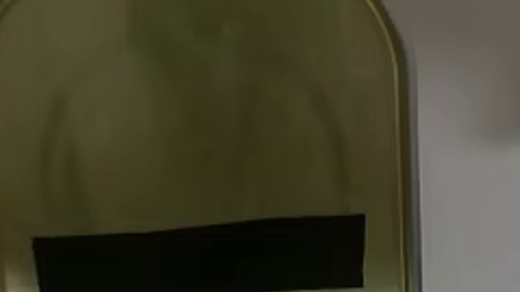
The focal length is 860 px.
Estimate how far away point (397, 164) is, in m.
0.111
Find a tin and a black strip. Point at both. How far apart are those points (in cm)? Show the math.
Tin: at (190, 125), depth ≈ 10.9 cm
Black strip: at (314, 253), depth ≈ 11.3 cm
Gap across the image ≈ 2.3 cm
Depth gap = 11.3 - 10.9 = 0.4 cm
Straight-line distance = √(gap across the image² + depth gap²) = √(2.3² + 0.4²) = 2.3 cm
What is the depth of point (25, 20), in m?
0.105
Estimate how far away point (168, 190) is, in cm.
11.1
